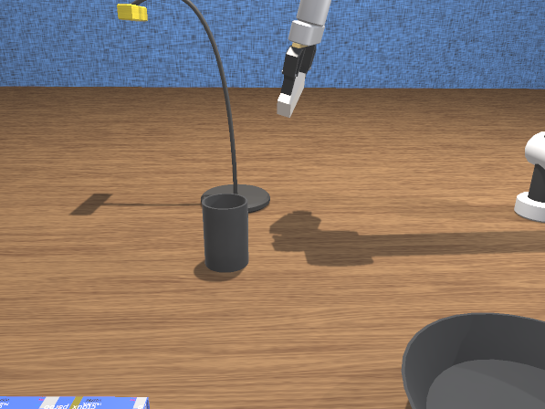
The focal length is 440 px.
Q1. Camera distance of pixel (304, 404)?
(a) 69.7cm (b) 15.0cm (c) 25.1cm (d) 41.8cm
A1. (d) 41.8cm

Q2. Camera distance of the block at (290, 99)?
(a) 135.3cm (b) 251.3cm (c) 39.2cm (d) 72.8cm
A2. (d) 72.8cm

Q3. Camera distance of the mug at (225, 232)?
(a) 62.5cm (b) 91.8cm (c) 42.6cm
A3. (a) 62.5cm

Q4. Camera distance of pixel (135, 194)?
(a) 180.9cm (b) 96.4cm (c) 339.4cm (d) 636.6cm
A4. (b) 96.4cm

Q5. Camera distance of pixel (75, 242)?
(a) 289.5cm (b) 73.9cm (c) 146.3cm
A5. (b) 73.9cm

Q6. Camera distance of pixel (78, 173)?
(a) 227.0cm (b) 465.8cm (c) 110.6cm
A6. (c) 110.6cm

